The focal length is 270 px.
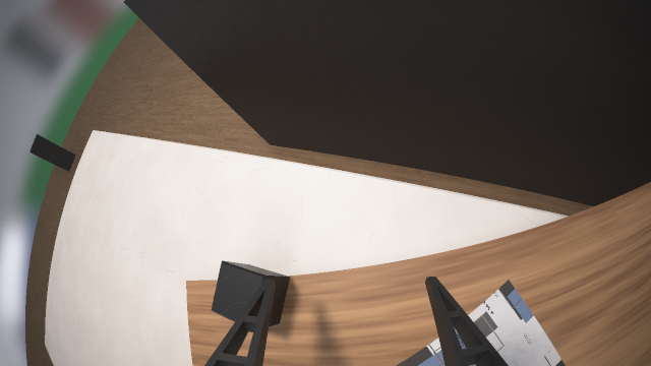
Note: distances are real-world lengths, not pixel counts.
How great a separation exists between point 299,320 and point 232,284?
0.052 metres

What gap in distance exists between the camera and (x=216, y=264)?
197 mm

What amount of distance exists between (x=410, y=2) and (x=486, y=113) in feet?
0.935

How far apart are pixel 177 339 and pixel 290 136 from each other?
2.582ft

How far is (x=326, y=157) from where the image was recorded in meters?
0.960

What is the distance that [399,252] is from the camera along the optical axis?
0.523 feet

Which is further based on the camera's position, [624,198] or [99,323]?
[99,323]

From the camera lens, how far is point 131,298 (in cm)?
21.7

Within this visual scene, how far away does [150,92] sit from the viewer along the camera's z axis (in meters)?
1.654

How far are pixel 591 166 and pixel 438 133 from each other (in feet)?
1.424

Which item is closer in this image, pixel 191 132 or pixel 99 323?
pixel 99 323

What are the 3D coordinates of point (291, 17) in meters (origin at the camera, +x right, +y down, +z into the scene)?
(-0.058, -0.281, 0.388)

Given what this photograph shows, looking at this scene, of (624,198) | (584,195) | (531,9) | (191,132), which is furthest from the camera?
(191,132)

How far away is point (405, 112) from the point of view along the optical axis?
563 millimetres

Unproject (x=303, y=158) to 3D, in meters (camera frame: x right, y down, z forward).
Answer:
(-0.082, -0.093, 0.988)

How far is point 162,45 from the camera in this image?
195.0cm

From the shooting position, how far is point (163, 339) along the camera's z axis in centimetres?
18.9
